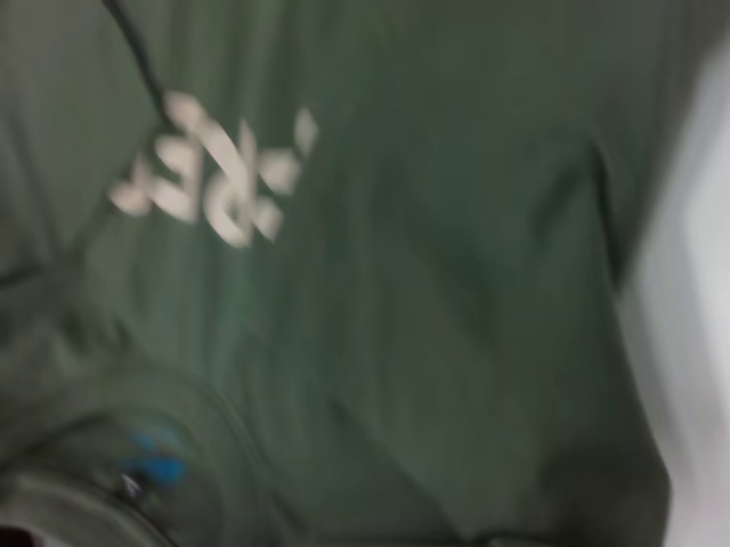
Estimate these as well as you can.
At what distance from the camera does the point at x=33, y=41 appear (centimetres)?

Roughly 38.6 centimetres from the viewpoint.

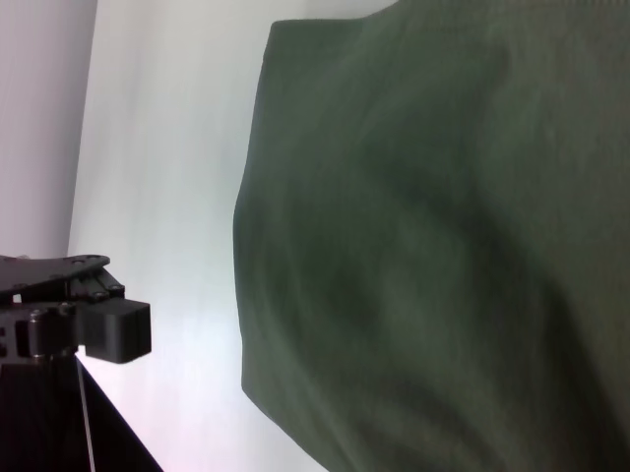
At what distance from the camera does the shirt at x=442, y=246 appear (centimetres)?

Roughly 23.6 centimetres from the viewpoint.

